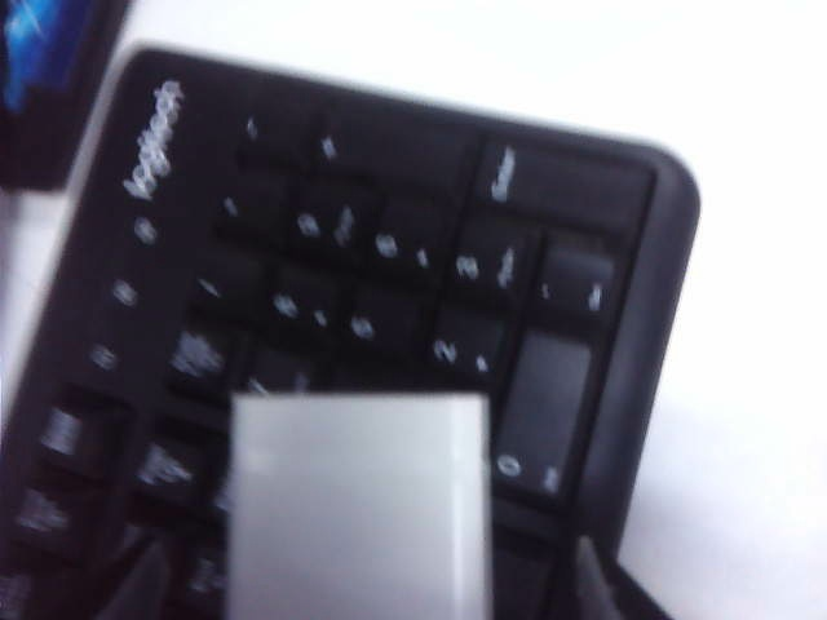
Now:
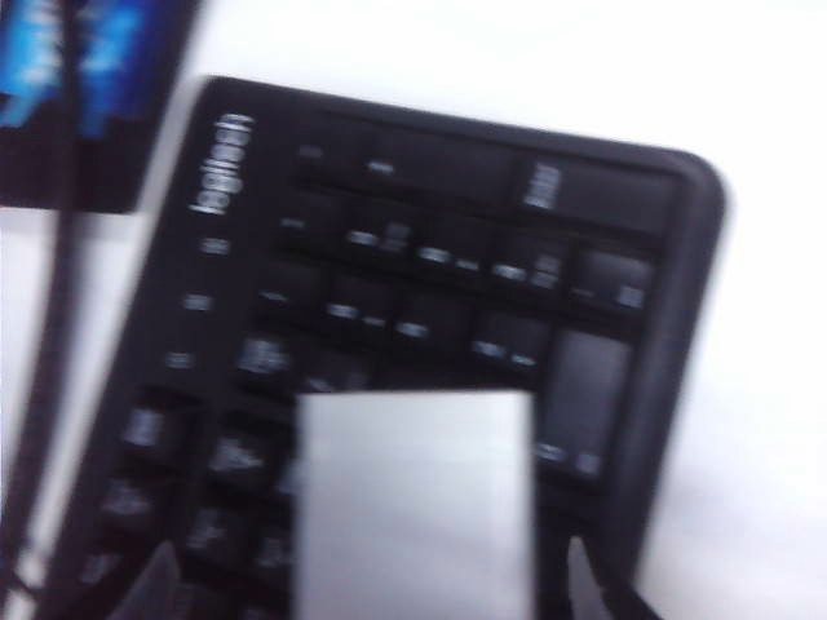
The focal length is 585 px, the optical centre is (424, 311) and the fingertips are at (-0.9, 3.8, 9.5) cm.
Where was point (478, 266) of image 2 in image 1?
[435, 260]
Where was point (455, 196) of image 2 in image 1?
[411, 184]
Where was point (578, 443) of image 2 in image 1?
[540, 458]
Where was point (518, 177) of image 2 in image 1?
[479, 166]
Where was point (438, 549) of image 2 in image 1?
[382, 573]
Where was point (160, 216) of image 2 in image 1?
[81, 199]
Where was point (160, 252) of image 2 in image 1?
[81, 238]
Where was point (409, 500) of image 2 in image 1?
[350, 516]
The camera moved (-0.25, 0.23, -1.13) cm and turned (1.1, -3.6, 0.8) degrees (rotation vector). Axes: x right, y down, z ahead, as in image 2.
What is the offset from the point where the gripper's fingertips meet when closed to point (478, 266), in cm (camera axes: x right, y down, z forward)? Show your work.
Same point in image 1: (435, 260)
Lens distortion: small
With the camera's turn undone = (435, 260) rotated by (-1.1, 3.6, -0.8) degrees = (471, 271)
Parallax in x = 471 − 478 = -7 px, too small to triangulate
Depth by eye ≈ 14.0 cm
Right of the camera = (x − centre x) × depth / focal length = (478 − 424) × 14.0 / 585 = 1.3 cm
Down from the camera = (y − centre y) × depth / focal length = (266 − 311) × 14.0 / 585 = -1.1 cm
From the fingertips = (right, down, depth) − fingertips = (1.3, -1.1, 14.0) − (-0.9, 3.8, 9.5) = (2.2, -4.9, 4.5) cm
Would closing now pinch that exact spot? no
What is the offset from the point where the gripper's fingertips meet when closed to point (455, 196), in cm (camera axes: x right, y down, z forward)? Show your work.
Same point in image 1: (411, 184)
Lens distortion: small
With the camera's turn undone = (411, 184) rotated by (-1.1, 3.6, -0.8) degrees = (446, 196)
Parallax in x = 446 − 455 = -9 px, too small to triangulate
Depth by eye ≈ 14.4 cm
Right of the camera = (x − centre x) × depth / focal length = (455 − 424) × 14.4 / 585 = 0.8 cm
Down from the camera = (y − centre y) × depth / focal length = (196 − 311) × 14.4 / 585 = -2.8 cm
From the fingertips = (right, down, depth) − fingertips = (0.8, -2.8, 14.4) − (-0.9, 3.8, 9.5) = (1.7, -6.6, 4.9) cm
Would closing now pinch that exact spot? no
